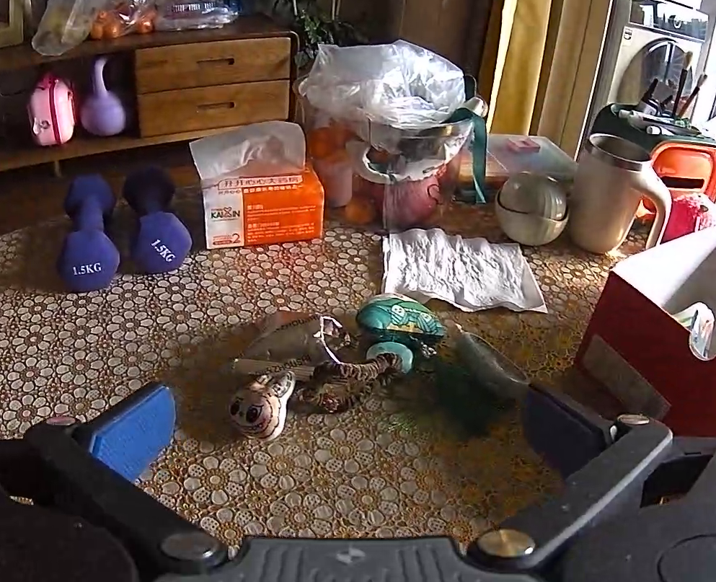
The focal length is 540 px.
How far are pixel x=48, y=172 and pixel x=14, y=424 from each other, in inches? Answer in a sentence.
The actual distance between pixel x=48, y=172 and pixel x=14, y=424 is close to 58.3 inches.

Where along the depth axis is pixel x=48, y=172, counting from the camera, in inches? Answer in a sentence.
The range from the camera to pixel x=48, y=172 is 60.6 inches.

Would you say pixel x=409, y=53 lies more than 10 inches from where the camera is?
yes

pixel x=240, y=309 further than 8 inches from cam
yes

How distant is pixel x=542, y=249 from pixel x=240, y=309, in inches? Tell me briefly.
Straight-line distance, pixel x=240, y=309 to pixel x=542, y=249: 14.3 inches.

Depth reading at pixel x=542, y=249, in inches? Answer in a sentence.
From the viewpoint of this photo, pixel x=542, y=249 is 24.7 inches away.

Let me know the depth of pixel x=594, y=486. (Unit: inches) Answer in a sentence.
Pixel x=594, y=486 lies at roughly 2.8 inches from the camera.

